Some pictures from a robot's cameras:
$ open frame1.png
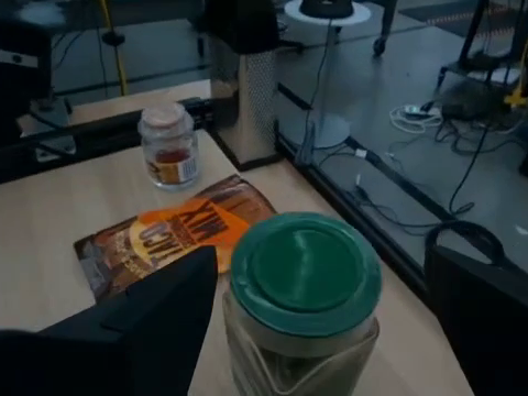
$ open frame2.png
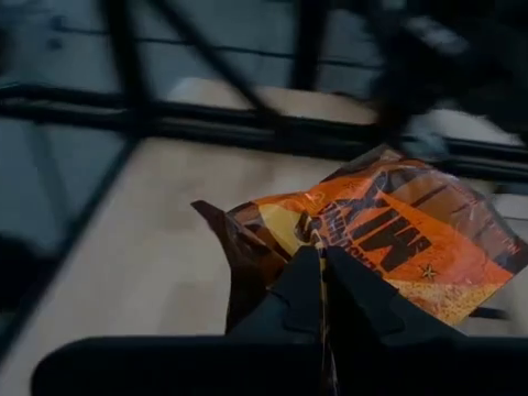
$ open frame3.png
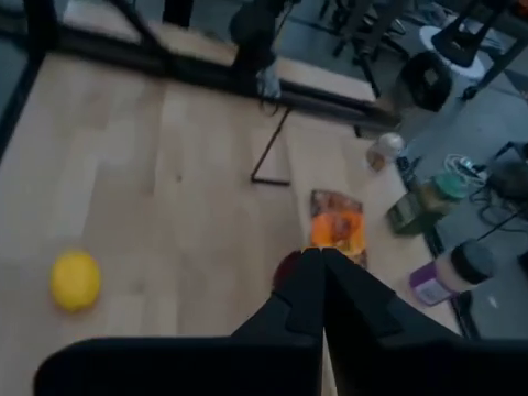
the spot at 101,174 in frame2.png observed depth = 0.488 metres
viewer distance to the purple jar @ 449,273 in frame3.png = 0.368 metres
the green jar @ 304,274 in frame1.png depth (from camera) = 0.098 metres
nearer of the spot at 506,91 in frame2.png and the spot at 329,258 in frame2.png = the spot at 329,258 in frame2.png
